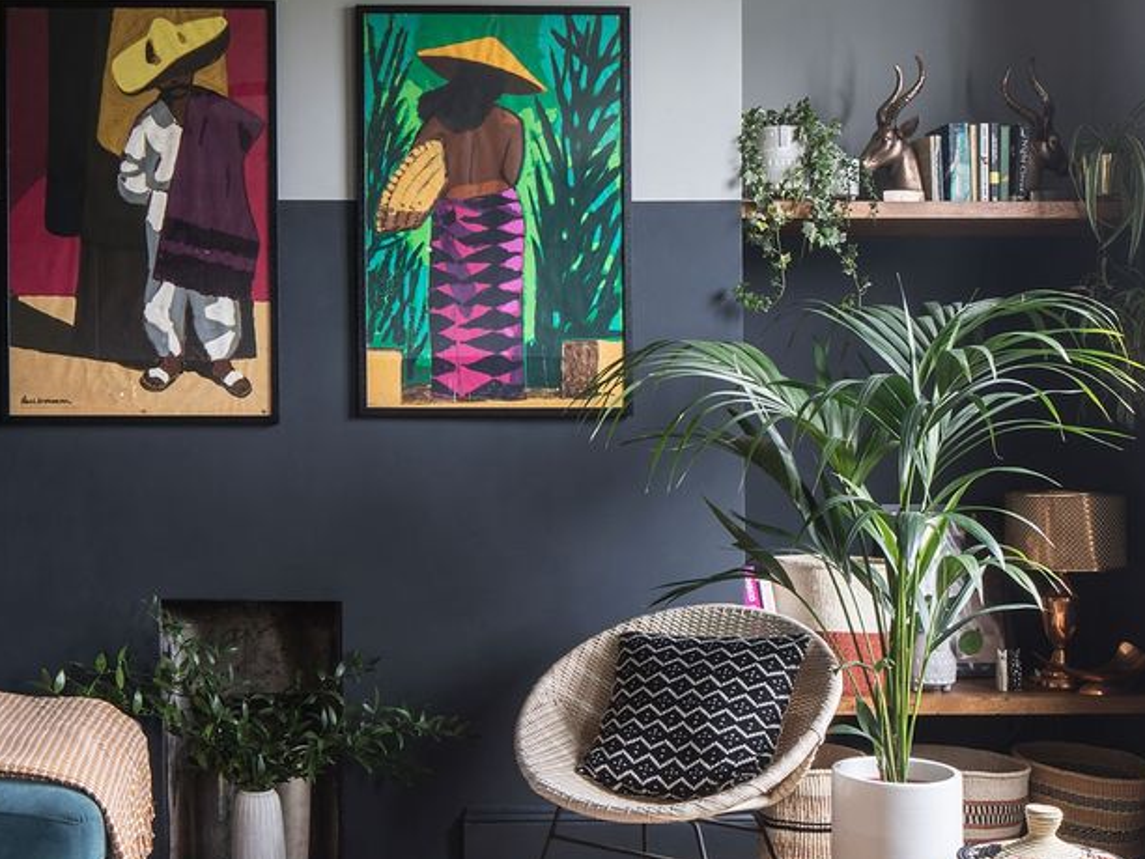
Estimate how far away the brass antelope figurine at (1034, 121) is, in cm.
451.6
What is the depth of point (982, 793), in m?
4.223
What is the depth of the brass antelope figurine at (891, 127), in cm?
445.3
